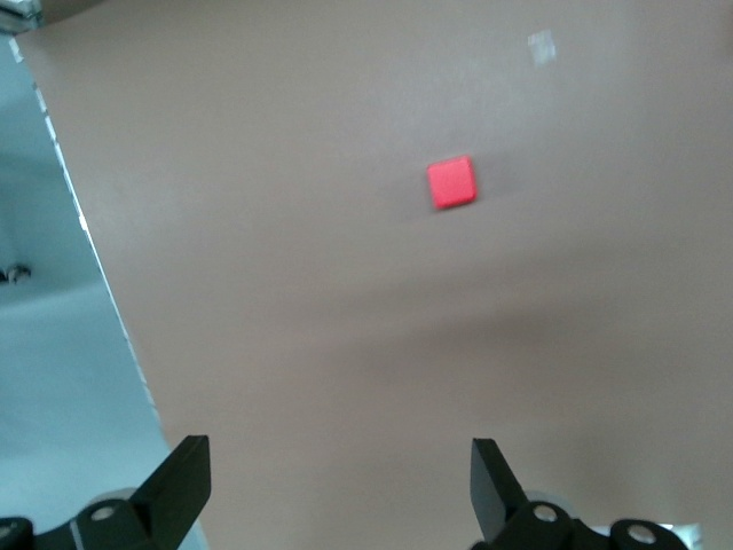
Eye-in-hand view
**Question:** What's the depth to the point at (661, 147)?
(A) 284 millimetres
(B) 495 millimetres
**Answer:** B

**Question:** The point at (597, 527): less than 400 millimetres from camera?
(A) Yes
(B) No
**Answer:** B

**Question:** What's the distance to the point at (692, 389) from the camera position?
(A) 1285 millimetres
(B) 360 millimetres
(C) 841 millimetres
(D) 550 millimetres
**Answer:** D

**Question:** Say whether the point at (370, 374) sits closer to the lens than the point at (581, 273) does.
(A) No
(B) Yes
**Answer:** A

**Question:** How far is the point at (370, 374) from the point at (597, 527)?
(A) 385 millimetres
(B) 142 millimetres
(C) 234 millimetres
**Answer:** A

**Question:** Work out how far the point at (213, 205) is from the camera's viewpoint.
(A) 622 millimetres
(B) 390 millimetres
**Answer:** A

**Question:** Tell me the distance from the viewpoint to the point at (423, 309).
(A) 597 millimetres
(B) 841 millimetres
**Answer:** A

